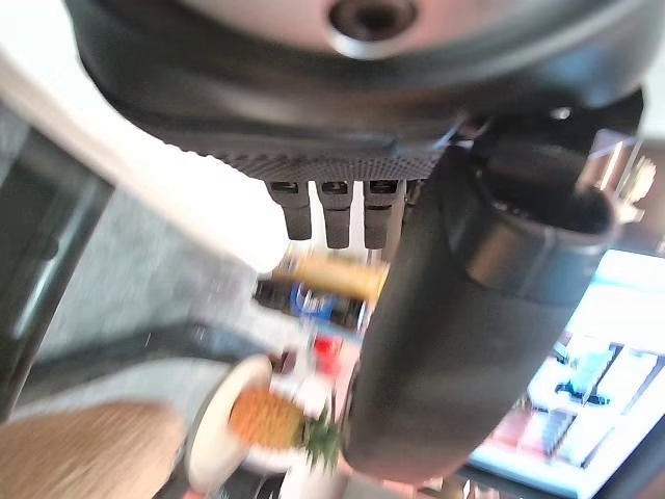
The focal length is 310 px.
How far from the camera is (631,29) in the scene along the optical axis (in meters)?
0.040

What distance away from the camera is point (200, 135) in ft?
0.191

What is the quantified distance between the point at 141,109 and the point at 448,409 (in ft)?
0.276

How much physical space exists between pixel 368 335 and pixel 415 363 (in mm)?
20

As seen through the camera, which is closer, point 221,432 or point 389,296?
point 389,296

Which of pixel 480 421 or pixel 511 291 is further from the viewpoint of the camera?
pixel 480 421

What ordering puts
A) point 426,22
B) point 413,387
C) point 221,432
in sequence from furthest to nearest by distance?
point 221,432 → point 413,387 → point 426,22

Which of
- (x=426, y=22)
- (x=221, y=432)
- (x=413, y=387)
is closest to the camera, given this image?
(x=426, y=22)

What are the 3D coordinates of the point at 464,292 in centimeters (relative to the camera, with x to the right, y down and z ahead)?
(2.0, 0.5, 5.5)

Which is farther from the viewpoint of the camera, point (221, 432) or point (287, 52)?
point (221, 432)

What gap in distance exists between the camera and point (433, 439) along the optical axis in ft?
0.264

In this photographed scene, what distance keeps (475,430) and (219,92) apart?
0.088 metres

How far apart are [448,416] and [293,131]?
0.069 meters

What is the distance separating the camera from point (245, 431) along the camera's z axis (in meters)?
0.506

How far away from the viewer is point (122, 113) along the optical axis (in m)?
0.055

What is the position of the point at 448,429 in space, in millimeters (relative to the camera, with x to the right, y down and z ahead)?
(24, 40, 77)

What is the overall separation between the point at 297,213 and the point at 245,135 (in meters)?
0.095

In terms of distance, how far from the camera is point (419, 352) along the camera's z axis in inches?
2.60

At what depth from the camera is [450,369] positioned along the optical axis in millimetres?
65

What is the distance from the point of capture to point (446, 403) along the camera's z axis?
7.1 centimetres

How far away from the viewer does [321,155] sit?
2.49 inches

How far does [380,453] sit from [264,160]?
86mm

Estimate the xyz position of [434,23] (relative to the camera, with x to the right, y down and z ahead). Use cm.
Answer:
(1.1, -3.3, 4.3)
